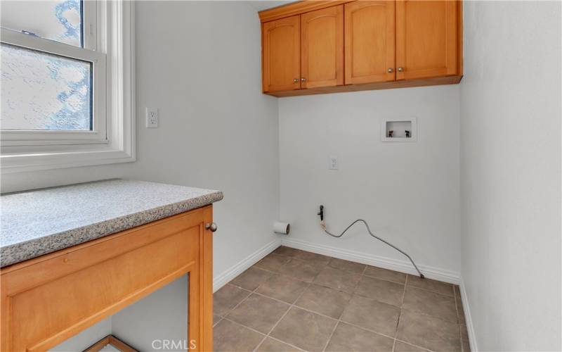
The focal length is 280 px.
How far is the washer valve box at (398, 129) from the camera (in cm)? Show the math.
Opposite edges: (380, 133), (416, 132)
Actual size ~ 29.1 cm
Size in pixels = sqrt((416 - 380)**2 + (133 - 132)**2) = 36 px
Depth = focal length * actual size / size in pixels = 280 * 29.1 / 36 = 226.3 cm
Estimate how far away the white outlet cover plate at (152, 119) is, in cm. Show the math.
Opposite edges: (152, 107), (152, 128)
Actual size ~ 11.3 cm
Size in pixels = 128 - 107 = 21 px
Depth = focal length * actual size / size in pixels = 280 * 11.3 / 21 = 150.7 cm
